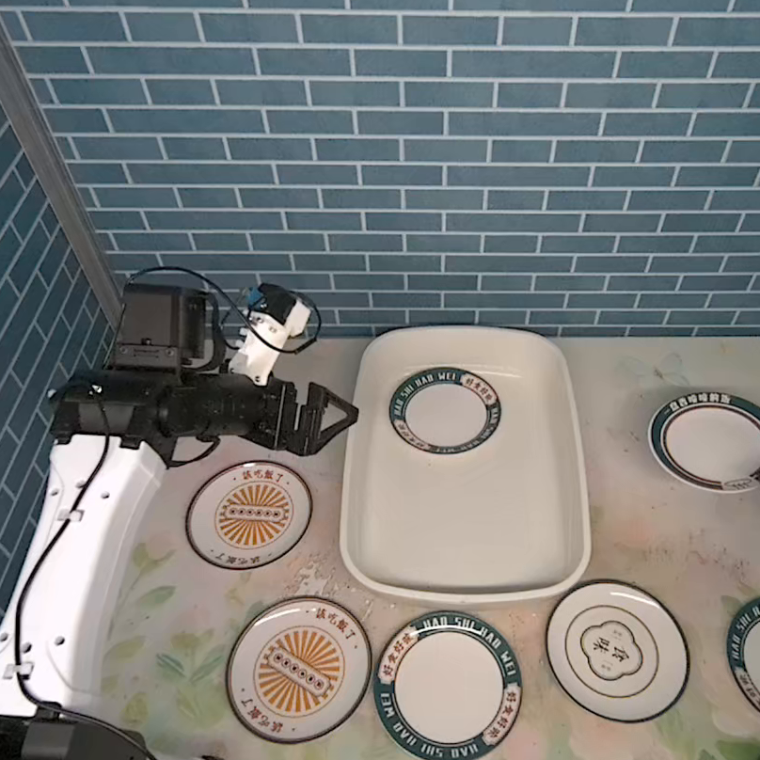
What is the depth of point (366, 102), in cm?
93.4
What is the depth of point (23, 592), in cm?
42.8
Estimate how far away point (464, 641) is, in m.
0.884
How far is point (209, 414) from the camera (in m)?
0.597
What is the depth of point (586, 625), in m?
0.902
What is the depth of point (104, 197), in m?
1.056
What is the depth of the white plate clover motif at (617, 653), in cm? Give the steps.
Opposite edges: (545, 653), (689, 653)
Actual span ≈ 18.4 cm
Apparent span = 689 − 545 = 144 px
Focal length ≈ 690 px
Distance from the camera = focal length × actual span ÷ apparent span = 690 × 18.4 ÷ 144 = 88.2 cm
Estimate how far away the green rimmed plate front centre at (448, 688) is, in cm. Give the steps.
Opposite edges: (394, 634), (502, 742)
Actual span ≈ 17.9 cm
Apparent span = √((502 − 394)² + (742 − 634)²) = 153 px
Distance from the camera = focal length × actual span ÷ apparent span = 690 × 17.9 ÷ 153 = 80.7 cm
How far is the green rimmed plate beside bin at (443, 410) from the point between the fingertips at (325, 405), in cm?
41.0
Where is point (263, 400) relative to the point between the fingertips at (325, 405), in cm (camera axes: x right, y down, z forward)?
-4.2, -0.6, -9.3
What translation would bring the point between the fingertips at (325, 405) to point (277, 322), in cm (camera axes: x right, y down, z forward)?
-3.1, -7.8, -9.0
